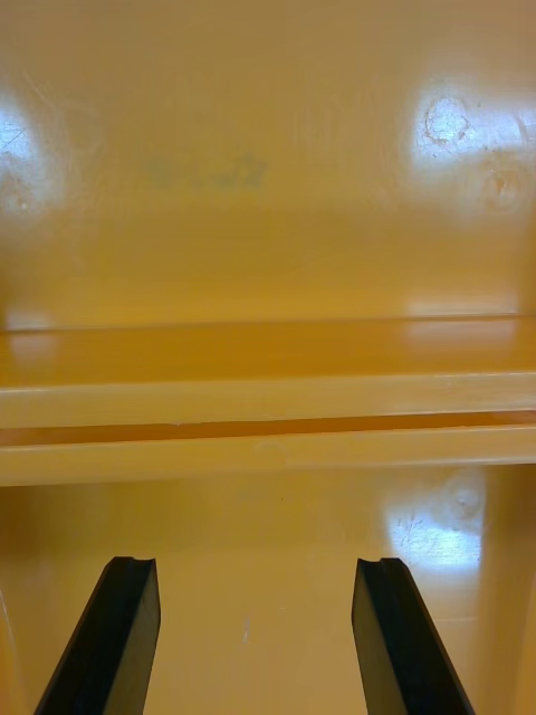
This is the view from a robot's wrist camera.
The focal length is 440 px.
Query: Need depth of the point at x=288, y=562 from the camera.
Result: 0.243 m.
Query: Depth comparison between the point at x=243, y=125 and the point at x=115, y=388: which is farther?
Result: The point at x=243, y=125.
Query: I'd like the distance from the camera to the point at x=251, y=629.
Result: 0.256 m.
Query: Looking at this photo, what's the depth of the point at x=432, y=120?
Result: 0.181 m.
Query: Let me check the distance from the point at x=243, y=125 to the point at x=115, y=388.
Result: 0.119 m.
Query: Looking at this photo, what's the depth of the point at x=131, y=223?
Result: 0.190 m.
